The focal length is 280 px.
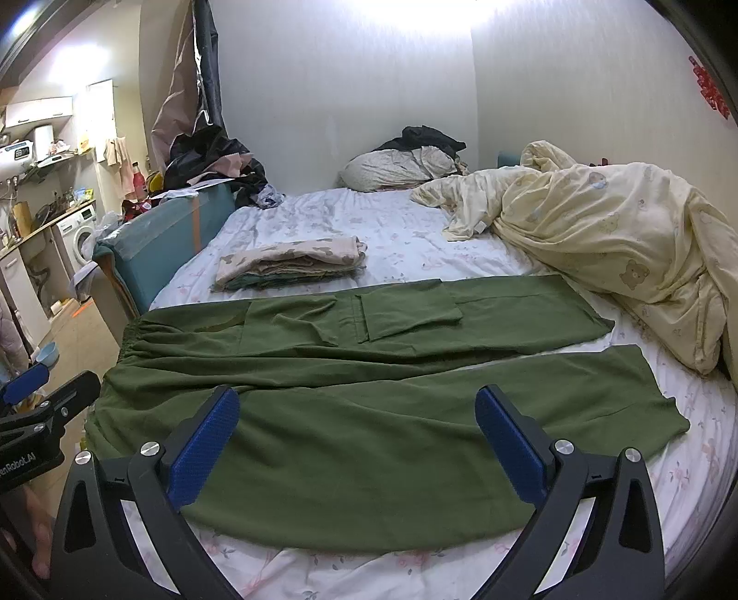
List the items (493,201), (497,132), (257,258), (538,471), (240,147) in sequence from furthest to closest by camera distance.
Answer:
(497,132)
(240,147)
(493,201)
(257,258)
(538,471)

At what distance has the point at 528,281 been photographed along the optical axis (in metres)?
0.54

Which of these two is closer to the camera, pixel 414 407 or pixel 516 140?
pixel 414 407

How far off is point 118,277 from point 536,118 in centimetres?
164.1

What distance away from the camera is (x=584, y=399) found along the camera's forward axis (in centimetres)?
27.8

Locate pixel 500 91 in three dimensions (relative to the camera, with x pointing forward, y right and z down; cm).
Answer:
(108.2, 78.6, -119.2)

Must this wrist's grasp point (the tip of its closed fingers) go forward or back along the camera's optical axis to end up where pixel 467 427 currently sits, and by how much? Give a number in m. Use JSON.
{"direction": "forward", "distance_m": 0.133}

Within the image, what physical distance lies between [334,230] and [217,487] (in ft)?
2.64

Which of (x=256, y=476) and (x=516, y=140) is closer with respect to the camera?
(x=256, y=476)

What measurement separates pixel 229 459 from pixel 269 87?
171.9 cm

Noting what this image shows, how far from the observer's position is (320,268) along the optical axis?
59.2cm

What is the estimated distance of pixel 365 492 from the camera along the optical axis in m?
0.24

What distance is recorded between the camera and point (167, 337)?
44.4 cm

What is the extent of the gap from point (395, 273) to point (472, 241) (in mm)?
313

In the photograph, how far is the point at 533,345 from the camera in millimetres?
371

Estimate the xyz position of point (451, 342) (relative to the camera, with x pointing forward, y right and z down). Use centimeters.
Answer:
(40.6, 14.0, 5.3)

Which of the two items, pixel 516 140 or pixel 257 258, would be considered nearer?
pixel 257 258

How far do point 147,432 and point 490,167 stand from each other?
1.87 meters

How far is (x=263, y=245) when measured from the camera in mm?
827

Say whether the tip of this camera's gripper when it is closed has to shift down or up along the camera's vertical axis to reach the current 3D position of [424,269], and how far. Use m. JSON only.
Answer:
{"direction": "up", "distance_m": 0.119}

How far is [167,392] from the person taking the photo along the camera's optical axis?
32.7cm

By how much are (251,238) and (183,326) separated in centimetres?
49.6

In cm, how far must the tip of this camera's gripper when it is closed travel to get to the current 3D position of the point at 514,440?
7.4

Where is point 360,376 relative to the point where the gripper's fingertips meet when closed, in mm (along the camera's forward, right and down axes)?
(239, 2, 56)

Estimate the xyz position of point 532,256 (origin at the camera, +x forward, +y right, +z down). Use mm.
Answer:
(632, 454, -130)

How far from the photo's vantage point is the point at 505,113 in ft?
3.69

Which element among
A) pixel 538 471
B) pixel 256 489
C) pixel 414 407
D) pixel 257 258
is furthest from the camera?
pixel 257 258
